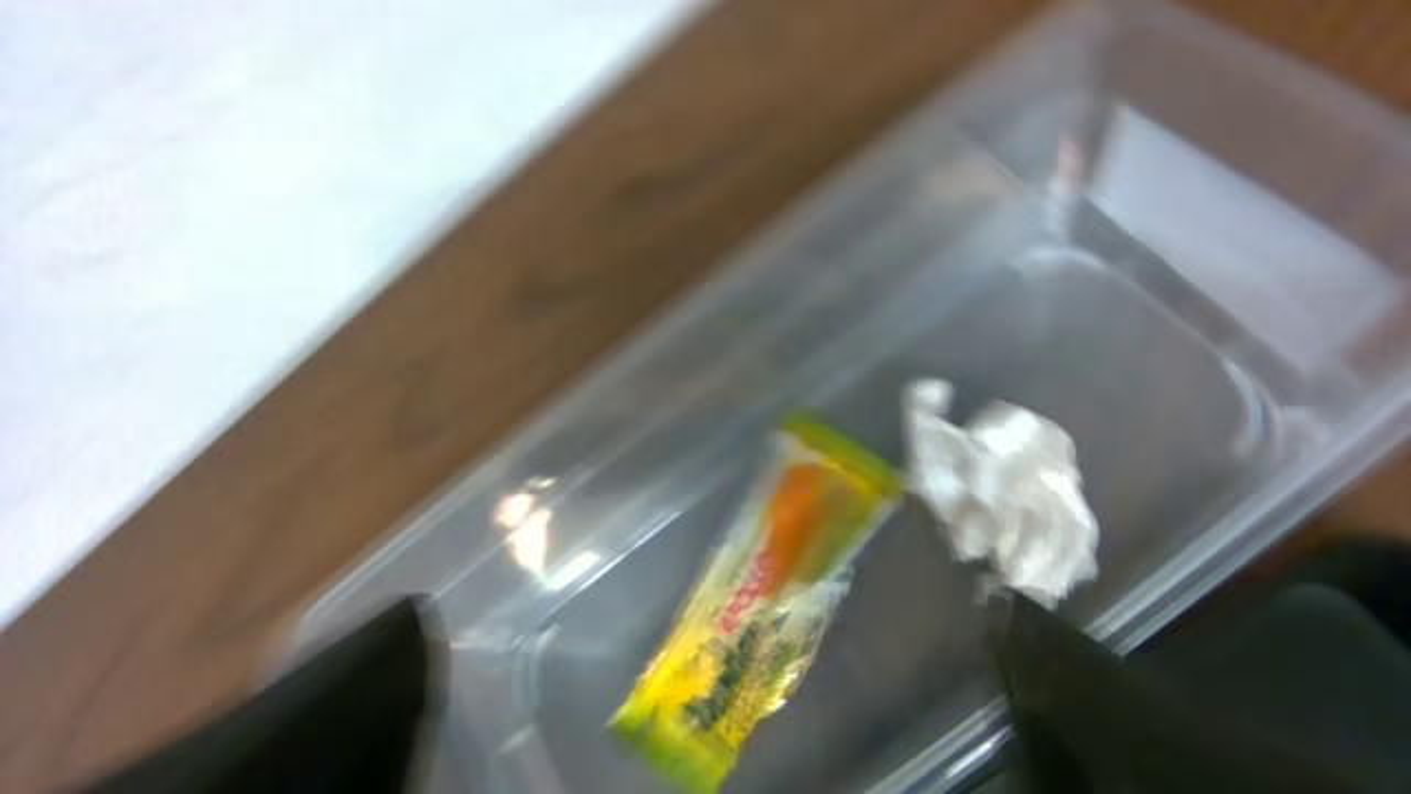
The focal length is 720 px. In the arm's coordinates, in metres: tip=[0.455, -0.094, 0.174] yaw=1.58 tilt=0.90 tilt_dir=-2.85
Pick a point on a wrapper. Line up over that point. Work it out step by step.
Wrapper: at (722, 676)
Going straight down, the gripper lands at: (870, 692)
Offset right in the image ≈ -0.047 m
Offset up in the image ≈ 0.005 m
Image right, in the arm's axes = (cos(yaw), sin(yaw)) = (cos(1.58), sin(1.58)) = (-0.009, 1.000)
Image up, in the arm's axes = (-sin(yaw), cos(yaw)) = (-1.000, -0.009)
Move = offset right · image right + offset up · image up = -0.047 · (-0.009, 1.000) + 0.005 · (-1.000, -0.009) = (-0.005, -0.047) m
Target = tip + move = (0.455, -0.094) + (-0.005, -0.047) = (0.450, -0.141) m
Length of the move = √((-0.005)² + (-0.047)²) = 0.047 m
Already lined up (within 0.02 m)? 0.047 ≥ 0.02, so no
